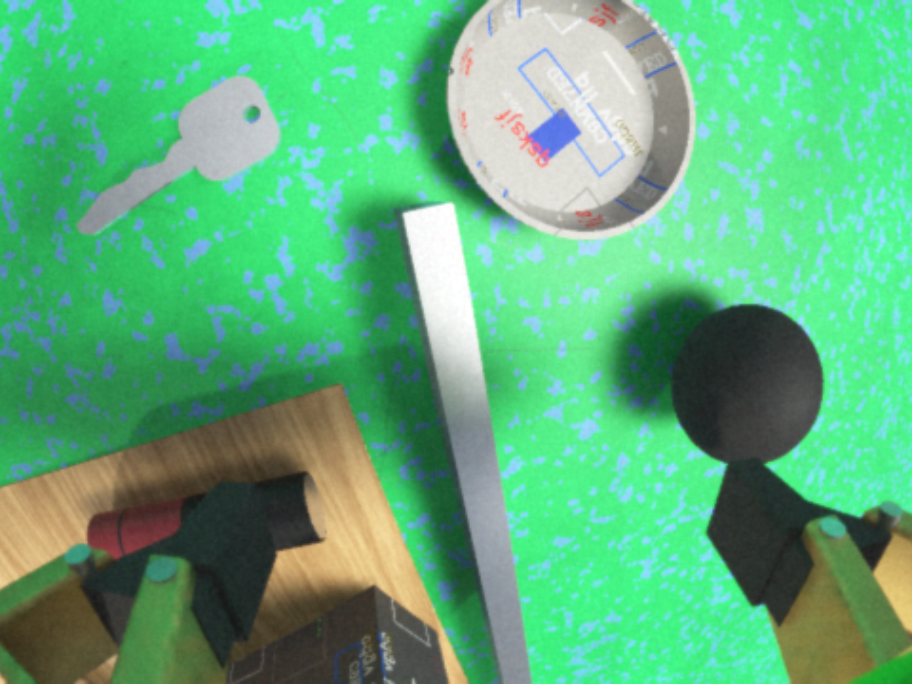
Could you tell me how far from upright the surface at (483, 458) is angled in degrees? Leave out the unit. 90
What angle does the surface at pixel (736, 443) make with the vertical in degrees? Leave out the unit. 40
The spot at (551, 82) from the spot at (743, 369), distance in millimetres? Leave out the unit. 78
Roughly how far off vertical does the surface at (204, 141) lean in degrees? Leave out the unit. 90
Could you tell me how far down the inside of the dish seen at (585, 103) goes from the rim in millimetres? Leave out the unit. 10
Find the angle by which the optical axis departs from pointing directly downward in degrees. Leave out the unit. 21
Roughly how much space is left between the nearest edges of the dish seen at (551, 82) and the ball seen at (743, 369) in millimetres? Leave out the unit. 31
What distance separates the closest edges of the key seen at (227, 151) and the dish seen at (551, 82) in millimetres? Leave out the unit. 36
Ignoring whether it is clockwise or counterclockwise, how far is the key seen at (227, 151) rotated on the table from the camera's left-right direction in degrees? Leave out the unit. 24
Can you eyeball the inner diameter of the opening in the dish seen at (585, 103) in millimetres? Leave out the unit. 56
